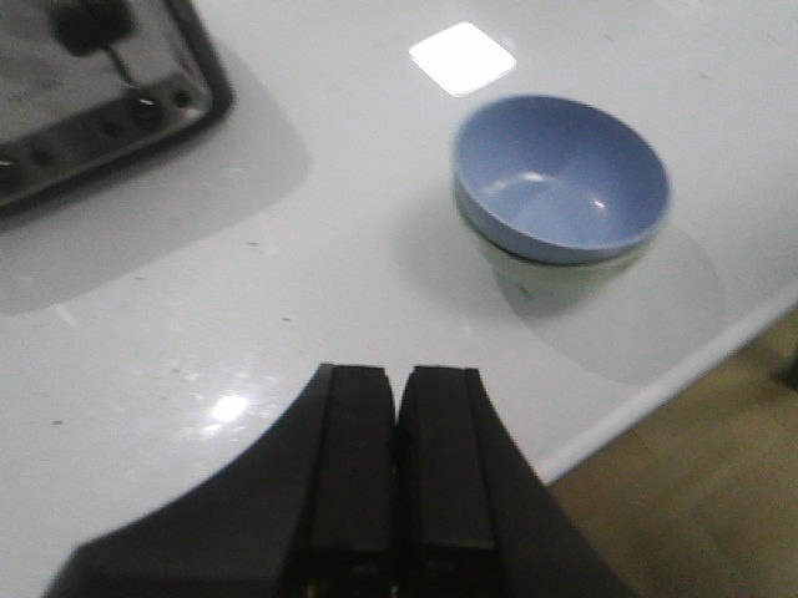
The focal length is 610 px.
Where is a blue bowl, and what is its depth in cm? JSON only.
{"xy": [561, 186], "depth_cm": 43.4}
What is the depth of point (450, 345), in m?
0.394
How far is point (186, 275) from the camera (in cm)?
44.9
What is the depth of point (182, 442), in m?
0.372
